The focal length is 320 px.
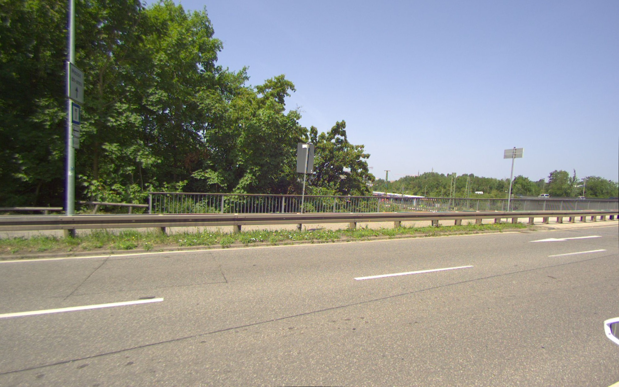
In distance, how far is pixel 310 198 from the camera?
49.7ft

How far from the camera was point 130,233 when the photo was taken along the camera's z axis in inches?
312

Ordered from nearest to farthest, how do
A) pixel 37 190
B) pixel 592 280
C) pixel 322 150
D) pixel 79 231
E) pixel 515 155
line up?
pixel 592 280
pixel 79 231
pixel 37 190
pixel 515 155
pixel 322 150

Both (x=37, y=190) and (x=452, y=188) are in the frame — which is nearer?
(x=37, y=190)

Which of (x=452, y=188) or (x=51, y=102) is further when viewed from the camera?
(x=452, y=188)

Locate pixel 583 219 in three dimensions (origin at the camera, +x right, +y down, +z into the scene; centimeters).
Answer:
(1557, 129, 1820)

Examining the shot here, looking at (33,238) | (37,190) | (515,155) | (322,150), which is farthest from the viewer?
(322,150)

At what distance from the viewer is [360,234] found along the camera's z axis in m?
10.3

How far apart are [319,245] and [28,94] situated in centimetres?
1184

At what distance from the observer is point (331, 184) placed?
16.1 m

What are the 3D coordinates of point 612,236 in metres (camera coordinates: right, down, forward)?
(11.75, 1.52, 12.41)

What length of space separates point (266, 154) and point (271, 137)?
706mm

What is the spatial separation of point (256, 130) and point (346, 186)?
22.5 feet

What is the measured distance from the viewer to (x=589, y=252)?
859 cm

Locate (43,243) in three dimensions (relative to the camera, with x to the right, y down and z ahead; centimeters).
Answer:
(-596, 101, 703)

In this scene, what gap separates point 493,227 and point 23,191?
742 inches

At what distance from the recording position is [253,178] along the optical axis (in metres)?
12.9

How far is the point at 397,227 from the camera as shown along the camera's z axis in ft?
37.4

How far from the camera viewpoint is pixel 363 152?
17.0 metres

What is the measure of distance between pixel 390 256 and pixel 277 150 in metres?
7.26

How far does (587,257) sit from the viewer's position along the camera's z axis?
7.92 m

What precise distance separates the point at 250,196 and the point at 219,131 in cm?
323

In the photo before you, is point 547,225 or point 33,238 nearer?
point 33,238
